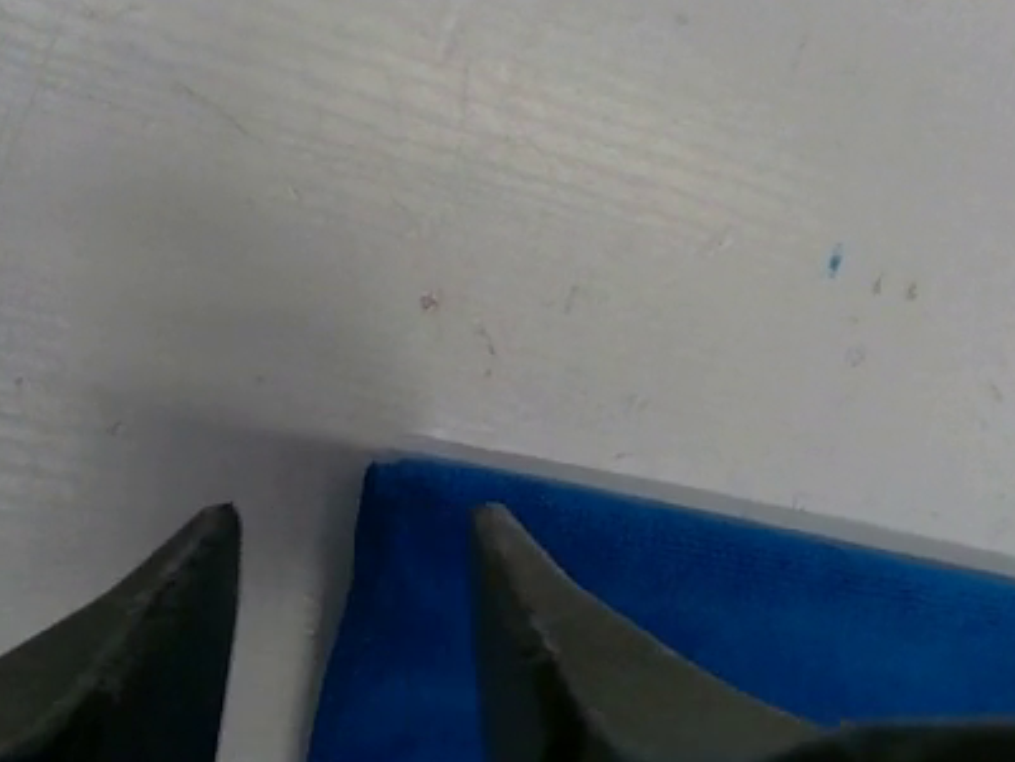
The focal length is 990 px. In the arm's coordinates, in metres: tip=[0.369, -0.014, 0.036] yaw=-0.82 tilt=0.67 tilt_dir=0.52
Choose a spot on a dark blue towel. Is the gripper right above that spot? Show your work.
Dark blue towel: pixel (836, 631)
Going straight down, the gripper lands at: (337, 471)
Gap right in the picture: about 0.098 m
Gap up in the picture: about -0.038 m
Picture right, in the arm's axes = (cos(yaw), sin(yaw)) = (cos(-0.82), sin(-0.82)) = (0.682, -0.731)
Picture up, in the arm's axes = (-sin(yaw), cos(yaw)) = (0.731, 0.682)
Move = gap right * picture right + gap up * picture up = 0.098 * (0.682, -0.731) + (-0.038) * (0.731, 0.682) = (0.039, -0.098) m
New position = tip + move = (0.369, -0.014) + (0.039, -0.098) = (0.408, -0.112) m
Length of the move = sqrt(0.039^2 + (-0.098)^2) = 0.105 m
Lined up (within 0.02 m)? 0.105 >= 0.02, so no
